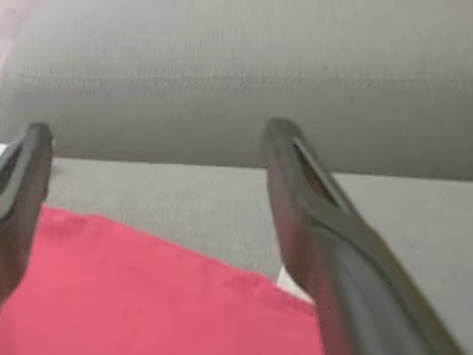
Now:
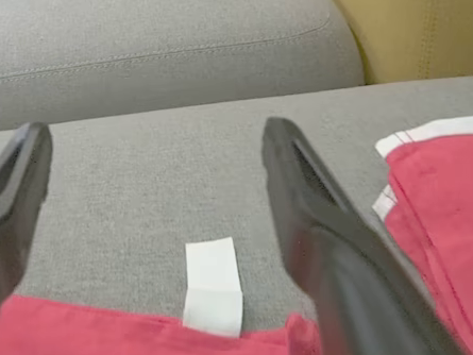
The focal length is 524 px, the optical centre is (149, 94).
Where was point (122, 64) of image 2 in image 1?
[240, 84]
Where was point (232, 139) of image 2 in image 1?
hidden
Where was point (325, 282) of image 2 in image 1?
on the gripper
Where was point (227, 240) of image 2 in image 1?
out of view
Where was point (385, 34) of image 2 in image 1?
out of view
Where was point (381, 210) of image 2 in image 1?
out of view
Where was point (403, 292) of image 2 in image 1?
on the gripper
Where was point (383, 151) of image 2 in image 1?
out of view
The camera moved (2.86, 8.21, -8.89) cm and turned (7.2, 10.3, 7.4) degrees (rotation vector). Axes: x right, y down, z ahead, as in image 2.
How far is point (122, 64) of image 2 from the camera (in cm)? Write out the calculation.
Same point in image 1: (240, 84)
Lens distortion: small
Without the rotation = (240, 84) rotated by (-7.2, -10.3, -7.4) degrees = (147, 144)
Disparity in y = 144 - 64 = 80 px
Pixels from centre = 144 - 94 = 50 px
Depth = (focal length · move down - pixels from centre · move ahead) / disparity = (524 · 8.21 - 50 · (-8.89)) / 80 = (4302.04 - (-444.5)) / 80 = 4746.54 / 80 = 59.3 cm
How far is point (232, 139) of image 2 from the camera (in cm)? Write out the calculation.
Same point in image 1: hidden, so can't triangulate
Depth ≈ 36.5 cm
